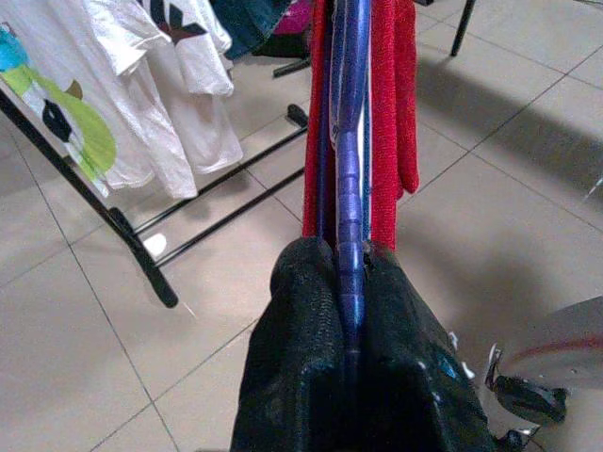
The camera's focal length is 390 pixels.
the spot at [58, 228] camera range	1062 mm
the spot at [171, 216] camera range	1076 mm
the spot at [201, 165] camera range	862 mm
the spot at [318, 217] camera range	109 mm
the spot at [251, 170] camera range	1149 mm
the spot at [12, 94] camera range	664 mm
